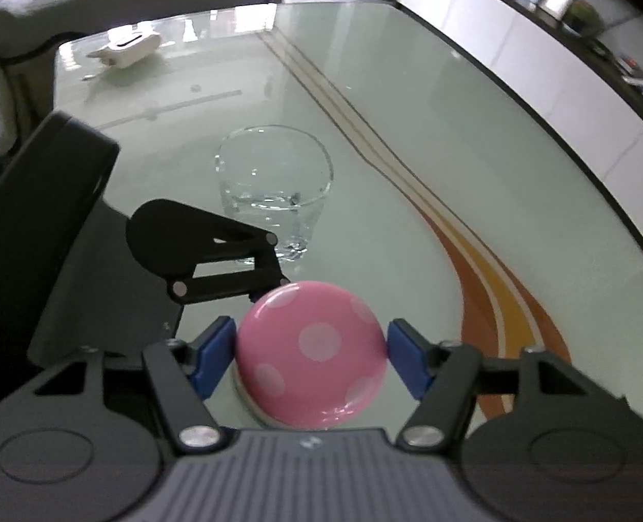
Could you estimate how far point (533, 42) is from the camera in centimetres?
155.6

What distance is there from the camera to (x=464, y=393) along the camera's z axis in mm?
70

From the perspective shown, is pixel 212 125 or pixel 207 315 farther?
pixel 212 125

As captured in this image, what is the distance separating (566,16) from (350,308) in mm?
2537

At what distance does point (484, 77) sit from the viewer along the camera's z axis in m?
0.635

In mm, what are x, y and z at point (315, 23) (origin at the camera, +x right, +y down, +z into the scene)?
(-8, -443, 602)

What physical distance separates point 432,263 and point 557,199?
11.12 inches

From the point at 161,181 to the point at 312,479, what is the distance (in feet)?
1.200

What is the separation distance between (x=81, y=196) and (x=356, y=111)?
43.1 centimetres

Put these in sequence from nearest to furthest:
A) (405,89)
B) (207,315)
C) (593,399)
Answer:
(593,399) < (207,315) < (405,89)

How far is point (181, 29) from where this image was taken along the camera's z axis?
1.699 feet

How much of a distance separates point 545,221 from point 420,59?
37.9 cm

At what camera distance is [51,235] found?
9.8 centimetres

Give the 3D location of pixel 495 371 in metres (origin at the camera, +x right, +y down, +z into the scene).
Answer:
(0.041, 0.027, 0.080)

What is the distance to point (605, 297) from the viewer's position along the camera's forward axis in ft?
1.311

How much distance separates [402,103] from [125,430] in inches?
21.64

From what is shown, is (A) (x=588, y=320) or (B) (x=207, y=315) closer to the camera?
(B) (x=207, y=315)

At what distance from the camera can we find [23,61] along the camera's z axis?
65.2 cm

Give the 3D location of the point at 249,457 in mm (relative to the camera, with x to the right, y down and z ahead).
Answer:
(-11, 32, 54)

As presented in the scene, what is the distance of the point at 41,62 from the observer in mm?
693

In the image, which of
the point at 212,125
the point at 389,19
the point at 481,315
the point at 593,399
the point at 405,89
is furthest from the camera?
the point at 389,19

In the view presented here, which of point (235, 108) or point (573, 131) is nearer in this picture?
point (235, 108)

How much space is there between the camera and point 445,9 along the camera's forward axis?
1.892 meters
